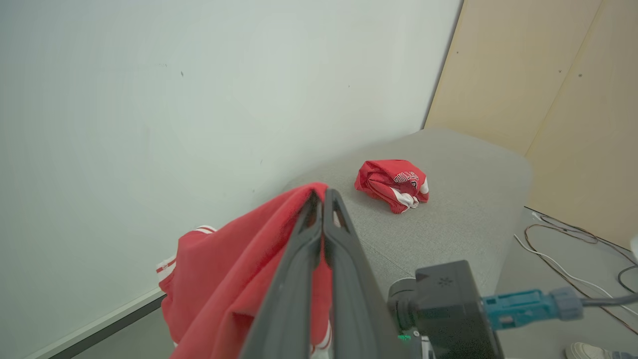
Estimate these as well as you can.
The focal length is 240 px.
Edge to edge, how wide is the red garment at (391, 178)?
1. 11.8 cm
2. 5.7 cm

1. 11.8 cm

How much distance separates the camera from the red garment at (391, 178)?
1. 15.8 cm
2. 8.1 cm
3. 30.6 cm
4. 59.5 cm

4. 59.5 cm

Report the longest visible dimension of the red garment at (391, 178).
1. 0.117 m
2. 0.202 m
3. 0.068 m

2. 0.202 m

